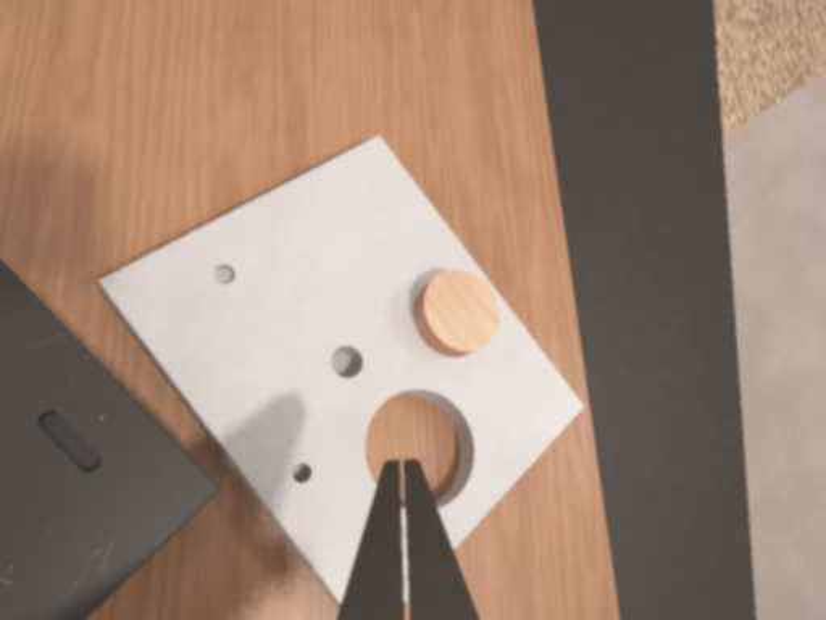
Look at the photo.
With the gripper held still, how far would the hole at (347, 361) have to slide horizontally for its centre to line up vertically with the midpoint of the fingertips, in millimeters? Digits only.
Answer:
36
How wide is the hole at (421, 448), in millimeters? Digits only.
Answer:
38
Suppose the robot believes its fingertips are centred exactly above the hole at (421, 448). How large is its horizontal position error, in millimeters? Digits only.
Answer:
31
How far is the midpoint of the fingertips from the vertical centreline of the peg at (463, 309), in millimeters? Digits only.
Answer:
68
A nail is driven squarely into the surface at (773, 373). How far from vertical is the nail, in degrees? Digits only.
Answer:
90
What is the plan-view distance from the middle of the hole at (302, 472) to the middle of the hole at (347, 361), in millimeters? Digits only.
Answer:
36
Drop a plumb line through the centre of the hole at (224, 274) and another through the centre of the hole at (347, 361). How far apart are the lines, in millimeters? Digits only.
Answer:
46
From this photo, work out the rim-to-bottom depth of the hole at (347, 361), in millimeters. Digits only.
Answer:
9
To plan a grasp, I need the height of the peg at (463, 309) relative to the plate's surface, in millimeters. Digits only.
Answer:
10
